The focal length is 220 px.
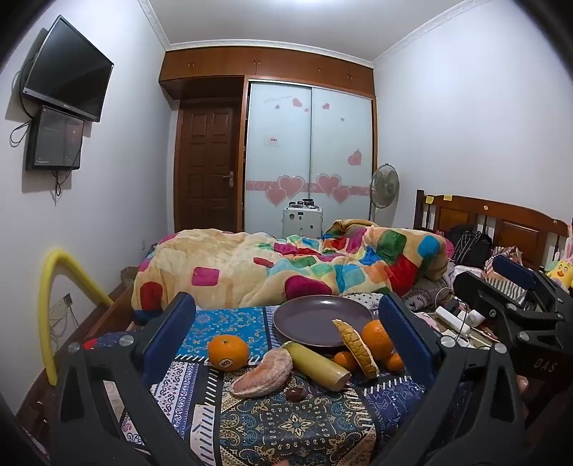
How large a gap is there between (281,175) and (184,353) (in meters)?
2.124

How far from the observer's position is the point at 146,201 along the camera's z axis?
1.992 metres

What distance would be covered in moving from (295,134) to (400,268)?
188.1 cm

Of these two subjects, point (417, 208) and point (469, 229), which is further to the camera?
point (417, 208)

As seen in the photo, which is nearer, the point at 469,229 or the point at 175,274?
the point at 175,274

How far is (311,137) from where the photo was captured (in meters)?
2.225

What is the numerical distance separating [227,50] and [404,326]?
280.5 cm

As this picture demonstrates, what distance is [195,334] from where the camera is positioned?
1.174ft

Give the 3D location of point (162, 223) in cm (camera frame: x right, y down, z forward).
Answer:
(-158.7, -9.4, 248.3)

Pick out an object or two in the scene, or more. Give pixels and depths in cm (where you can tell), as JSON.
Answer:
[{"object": "fan", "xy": [384, 188], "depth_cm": 190.0}, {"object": "yellow foam tube", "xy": [44, 304]}, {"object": "colourful quilt", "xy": [287, 265], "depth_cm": 75.0}, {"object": "empty purple plate", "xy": [315, 319], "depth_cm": 42.4}]

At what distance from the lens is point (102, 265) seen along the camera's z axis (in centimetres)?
115.1

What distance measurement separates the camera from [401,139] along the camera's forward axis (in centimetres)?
188.4

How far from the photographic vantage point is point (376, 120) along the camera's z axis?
7.415 ft

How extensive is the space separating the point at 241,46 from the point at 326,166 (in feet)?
5.781

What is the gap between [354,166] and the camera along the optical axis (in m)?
2.353

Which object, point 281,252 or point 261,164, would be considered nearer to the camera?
point 281,252

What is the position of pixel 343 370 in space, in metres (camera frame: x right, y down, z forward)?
(0.074, 0.182, 0.239)

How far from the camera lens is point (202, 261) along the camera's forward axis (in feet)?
2.485
